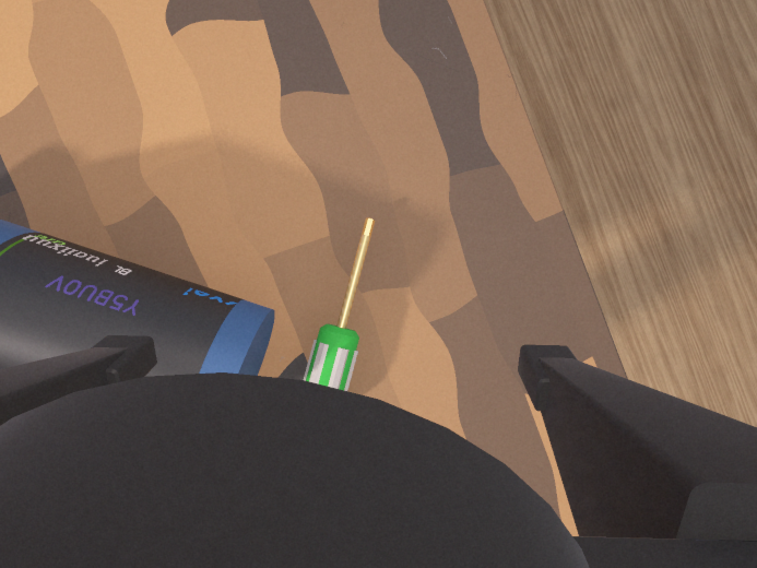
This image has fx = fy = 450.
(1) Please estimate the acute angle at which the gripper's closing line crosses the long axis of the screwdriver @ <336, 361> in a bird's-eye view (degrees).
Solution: 77
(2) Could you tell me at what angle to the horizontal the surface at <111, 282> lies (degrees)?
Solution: 46
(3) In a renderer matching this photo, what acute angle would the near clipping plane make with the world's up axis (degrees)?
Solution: 85
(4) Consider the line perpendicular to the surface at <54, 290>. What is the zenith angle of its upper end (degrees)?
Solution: 25
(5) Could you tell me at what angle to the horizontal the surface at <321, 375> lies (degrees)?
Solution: 7
